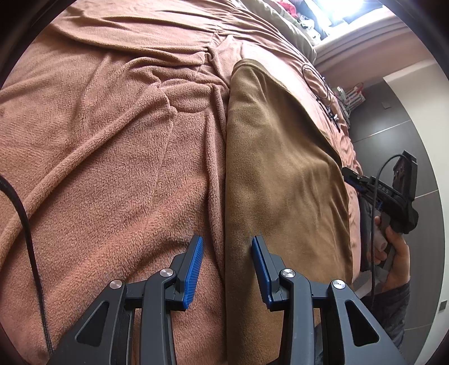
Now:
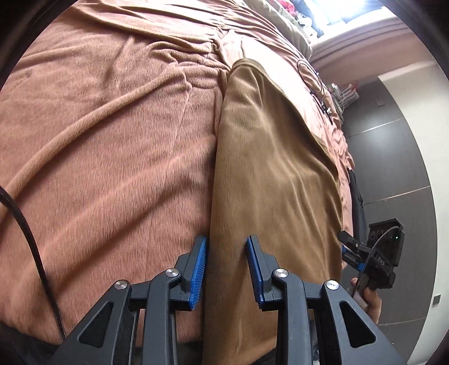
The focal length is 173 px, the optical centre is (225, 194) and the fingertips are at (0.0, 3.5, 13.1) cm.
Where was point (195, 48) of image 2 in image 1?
[184, 61]
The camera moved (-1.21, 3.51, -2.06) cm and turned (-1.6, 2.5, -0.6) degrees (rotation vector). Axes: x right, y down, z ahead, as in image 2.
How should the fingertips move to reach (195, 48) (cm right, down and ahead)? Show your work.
In image 1: (184, 61)
Lens distortion: large, but it mostly cancels out here
Without the rotation = (184, 61) rotated by (1.6, -2.5, 0.6) degrees = (176, 51)
Disparity in x = 176 - 195 = -19 px
Pixels from centre = 176 - 225 = -49 px
Depth = (focal length · move right - pixels from centre · move ahead) / disparity = (173 · (-1.21) - (-49) · (-2.06)) / (-19) = (-209.33 - 100.94) / (-19) = -310.27 / (-19) = 16.3 cm
Right of the camera ≈ -3.8 cm
Down from the camera ≈ -19.1 cm
Offset = (right, down, depth) - fingertips = (-3.8, -19.1, 16.3) - (0.0, 3.5, 13.1) = (-3.8, -22.6, 3.2) cm
Would closing now pinch that exact spot? no
